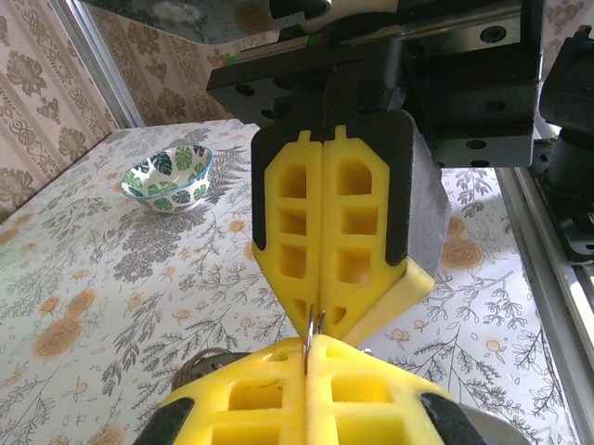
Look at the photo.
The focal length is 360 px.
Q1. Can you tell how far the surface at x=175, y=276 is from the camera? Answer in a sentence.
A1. I'd say 392 mm.

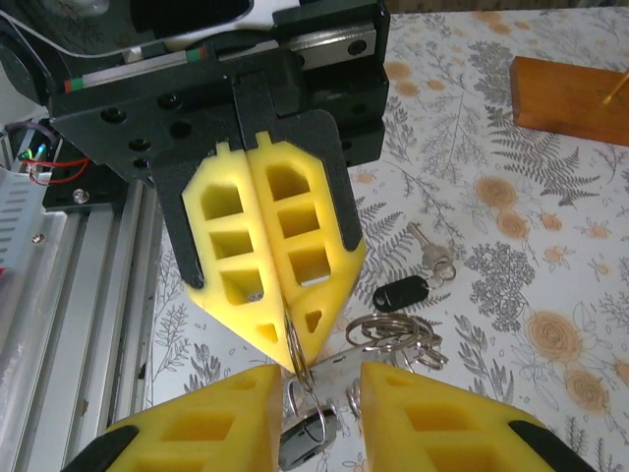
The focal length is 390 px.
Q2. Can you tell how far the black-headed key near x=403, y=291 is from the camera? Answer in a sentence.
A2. I'd say 311 mm.

